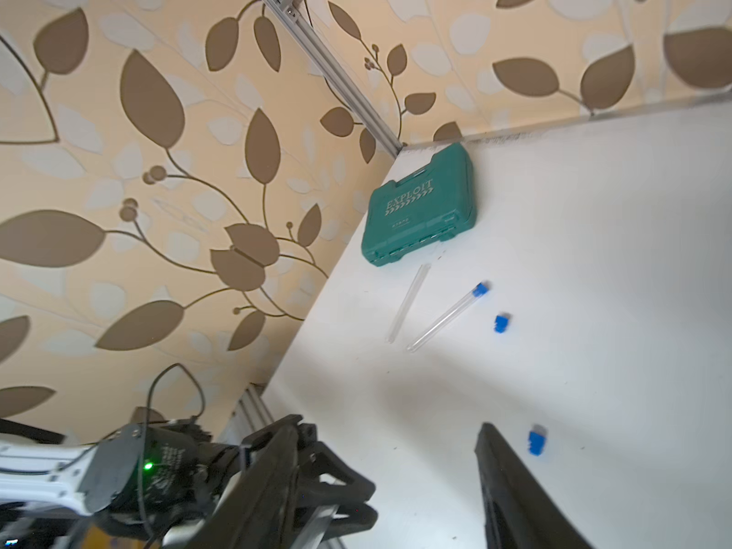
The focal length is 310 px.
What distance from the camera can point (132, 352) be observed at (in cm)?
66.8

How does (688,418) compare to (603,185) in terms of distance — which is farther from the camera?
(603,185)

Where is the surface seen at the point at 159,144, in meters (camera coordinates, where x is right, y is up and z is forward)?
(-0.399, 0.236, 0.613)

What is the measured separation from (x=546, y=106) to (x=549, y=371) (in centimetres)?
43.1

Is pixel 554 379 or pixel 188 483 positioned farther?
pixel 554 379

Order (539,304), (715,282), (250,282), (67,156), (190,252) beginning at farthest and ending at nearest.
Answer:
1. (250,282)
2. (190,252)
3. (67,156)
4. (539,304)
5. (715,282)

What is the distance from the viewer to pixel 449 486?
37.7 centimetres

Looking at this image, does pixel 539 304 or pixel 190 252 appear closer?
pixel 539 304

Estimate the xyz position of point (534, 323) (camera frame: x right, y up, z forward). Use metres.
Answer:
(0.222, -0.060, 0.394)

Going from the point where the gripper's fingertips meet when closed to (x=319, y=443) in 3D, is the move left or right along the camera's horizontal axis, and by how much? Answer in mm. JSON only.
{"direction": "left", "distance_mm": 50}

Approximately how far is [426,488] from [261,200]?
62.9 centimetres

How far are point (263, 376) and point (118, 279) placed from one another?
1.263 feet

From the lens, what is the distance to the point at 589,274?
376 millimetres

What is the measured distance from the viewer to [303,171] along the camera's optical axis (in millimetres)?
774

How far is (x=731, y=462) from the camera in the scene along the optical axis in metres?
0.239

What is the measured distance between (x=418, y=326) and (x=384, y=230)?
204 mm

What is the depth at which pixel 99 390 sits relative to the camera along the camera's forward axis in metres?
0.652

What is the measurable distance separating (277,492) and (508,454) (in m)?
0.061

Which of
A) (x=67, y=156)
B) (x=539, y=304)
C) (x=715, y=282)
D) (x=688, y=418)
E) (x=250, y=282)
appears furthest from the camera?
(x=250, y=282)

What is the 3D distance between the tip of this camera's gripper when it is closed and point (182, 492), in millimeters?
278

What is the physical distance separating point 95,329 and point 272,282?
34.4 centimetres

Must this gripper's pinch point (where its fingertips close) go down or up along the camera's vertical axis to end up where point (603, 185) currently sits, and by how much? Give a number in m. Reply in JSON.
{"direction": "up", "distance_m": 0.167}

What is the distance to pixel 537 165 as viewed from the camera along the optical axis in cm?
51.1

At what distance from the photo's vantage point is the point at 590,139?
46.5 centimetres

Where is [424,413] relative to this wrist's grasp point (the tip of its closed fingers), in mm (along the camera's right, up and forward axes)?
(81, -137, 345)

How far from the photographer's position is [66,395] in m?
0.627

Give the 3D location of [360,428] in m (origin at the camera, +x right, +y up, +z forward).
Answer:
(-0.007, -0.234, 0.510)
